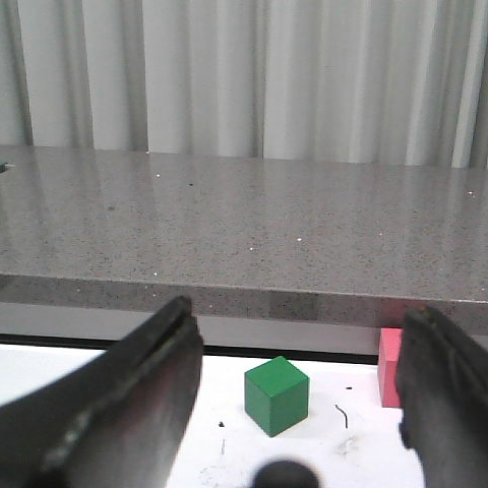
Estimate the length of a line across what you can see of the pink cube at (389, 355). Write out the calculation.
Real span ≈ 8.1 cm
Edge pixels: (388, 406), (390, 328)
Span in the image = √((390 - 388)² + (406 - 328)²) = 78 px
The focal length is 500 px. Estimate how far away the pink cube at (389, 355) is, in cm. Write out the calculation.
Distance = focal length × real span / span in the image = 500 × 8.1 / 78 = 51.9 cm
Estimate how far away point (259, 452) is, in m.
0.476
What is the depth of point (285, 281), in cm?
60.0
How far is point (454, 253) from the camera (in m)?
0.692
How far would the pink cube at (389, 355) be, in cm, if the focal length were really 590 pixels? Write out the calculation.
Distance = focal length × real span / span in the image = 590 × 8.1 / 78 = 61.3 cm
